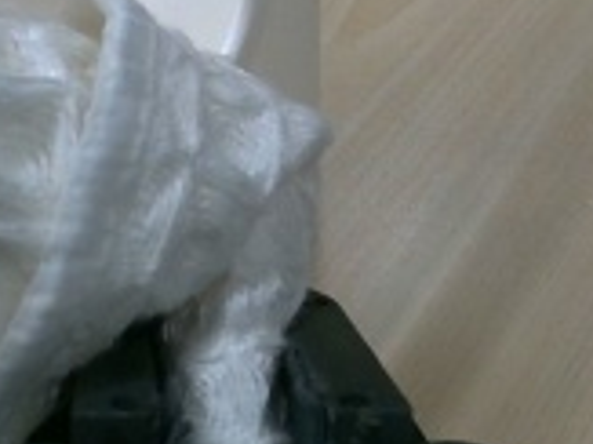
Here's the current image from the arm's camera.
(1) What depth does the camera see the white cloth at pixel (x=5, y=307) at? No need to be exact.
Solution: around 78 mm
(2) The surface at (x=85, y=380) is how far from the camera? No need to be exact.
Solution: around 79 mm
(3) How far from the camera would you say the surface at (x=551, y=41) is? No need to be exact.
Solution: around 242 mm
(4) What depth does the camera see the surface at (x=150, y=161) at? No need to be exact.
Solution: around 82 mm
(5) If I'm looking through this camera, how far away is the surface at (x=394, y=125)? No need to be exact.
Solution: around 230 mm
